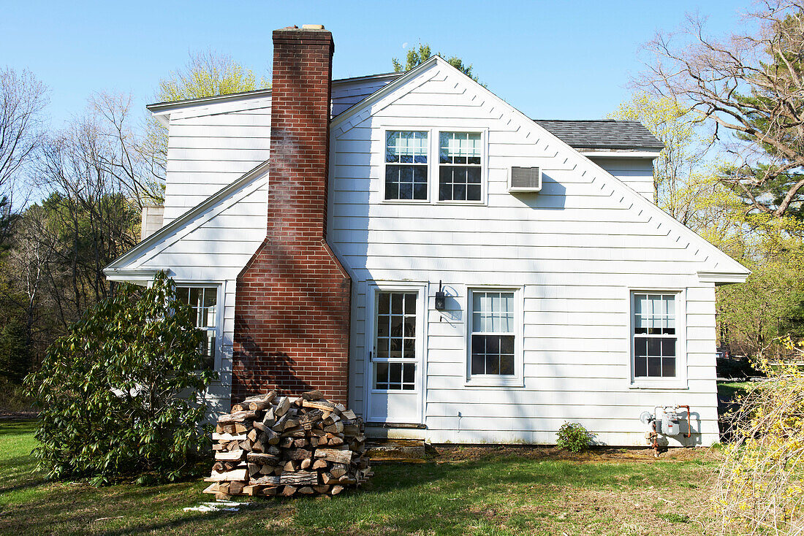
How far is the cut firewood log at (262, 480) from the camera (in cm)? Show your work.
Endpoints: (249, 480), (280, 480)
Actual span ≈ 35.5 cm
Span in pixels = 280 - 249 = 31 px
Focal length ≈ 560 px
Distance from the camera = focal length * actual span / span in pixels = 560 * 35.5 / 31 = 641.3 cm
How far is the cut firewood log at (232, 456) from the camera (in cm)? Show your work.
Endpoints: (214, 457), (245, 454)
Actual span ≈ 36.1 cm
Span in pixels = sqrt((245 - 214)^2 + (457 - 454)^2) = 31 px
Distance from the camera = focal length * actual span / span in pixels = 560 * 36.1 / 31 = 652.1 cm
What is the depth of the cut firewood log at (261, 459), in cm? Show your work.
Endpoints: (246, 457), (279, 460)
Actual span ≈ 37.6 cm
Span in pixels = sqrt((279 - 246)^2 + (460 - 457)^2) = 33 px
Distance from the camera = focal length * actual span / span in pixels = 560 * 37.6 / 33 = 638.1 cm
